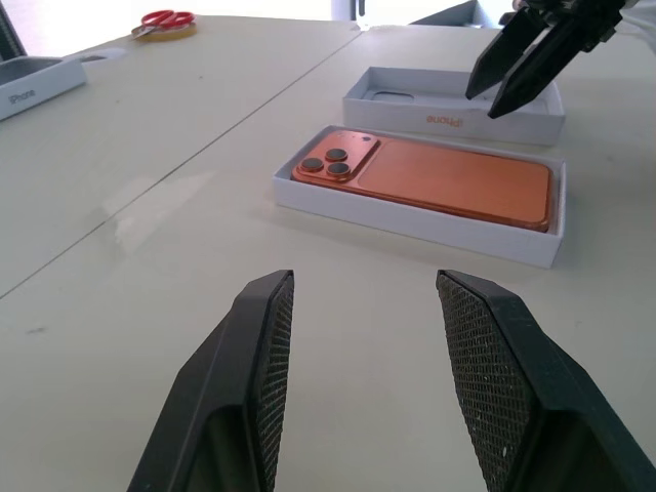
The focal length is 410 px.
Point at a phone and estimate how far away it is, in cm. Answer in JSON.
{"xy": [493, 189], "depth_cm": 24.3}
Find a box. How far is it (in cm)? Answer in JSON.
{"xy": [504, 241], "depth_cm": 22.0}
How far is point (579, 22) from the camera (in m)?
0.243
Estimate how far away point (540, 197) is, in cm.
23.3
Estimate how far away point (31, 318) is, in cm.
21.3
